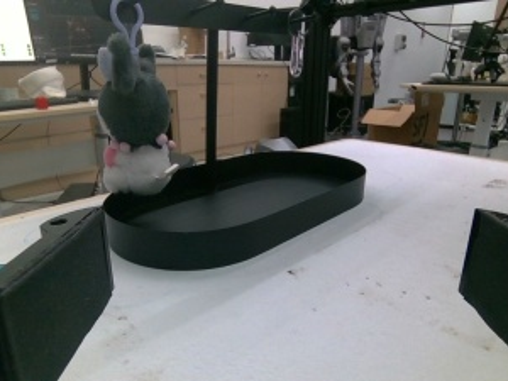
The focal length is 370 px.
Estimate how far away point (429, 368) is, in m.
0.175
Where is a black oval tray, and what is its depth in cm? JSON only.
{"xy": [234, 205], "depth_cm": 38.6}
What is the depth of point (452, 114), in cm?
338.3
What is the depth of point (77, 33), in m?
1.704
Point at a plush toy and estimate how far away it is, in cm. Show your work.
Location: (136, 110)
Endpoints: (131, 48), (141, 193)
Size in the image = sqrt((141 - 131)^2 + (193 - 48)^2) = 145 px
Real size ≈ 11.8 cm
Distance = focal length * real size / size in the image = 370 * 11.8 / 145 = 30.1 cm
